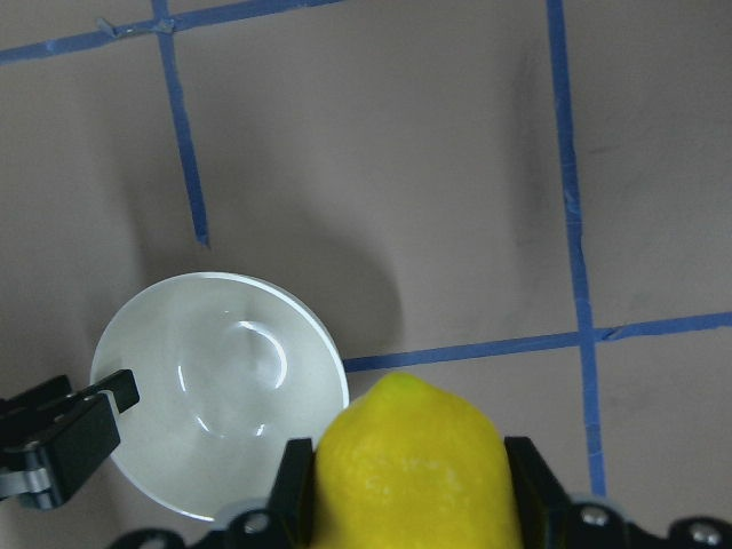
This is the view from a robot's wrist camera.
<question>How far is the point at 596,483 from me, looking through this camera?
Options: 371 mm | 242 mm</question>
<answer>371 mm</answer>
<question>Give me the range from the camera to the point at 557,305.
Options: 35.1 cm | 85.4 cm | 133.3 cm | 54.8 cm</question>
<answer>35.1 cm</answer>
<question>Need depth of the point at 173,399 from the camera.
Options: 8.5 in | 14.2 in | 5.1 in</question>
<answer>14.2 in</answer>
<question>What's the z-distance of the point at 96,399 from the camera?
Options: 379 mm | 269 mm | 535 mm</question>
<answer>269 mm</answer>
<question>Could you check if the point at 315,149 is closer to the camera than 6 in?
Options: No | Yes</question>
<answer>No</answer>
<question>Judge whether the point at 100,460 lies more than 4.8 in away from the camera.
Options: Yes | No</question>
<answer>Yes</answer>
